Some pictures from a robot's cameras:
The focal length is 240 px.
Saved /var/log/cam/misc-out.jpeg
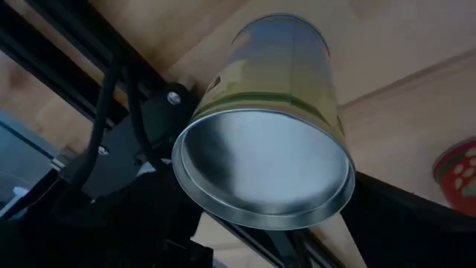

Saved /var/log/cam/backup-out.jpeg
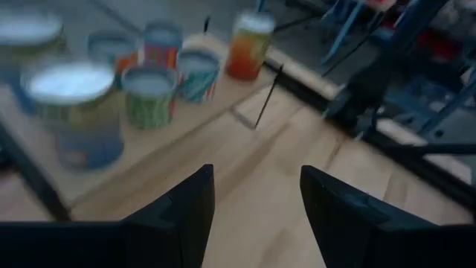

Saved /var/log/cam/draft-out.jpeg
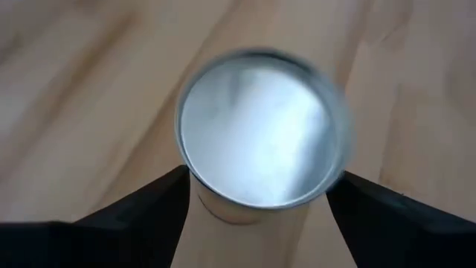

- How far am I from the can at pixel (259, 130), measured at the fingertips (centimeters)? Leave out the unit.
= 2.6
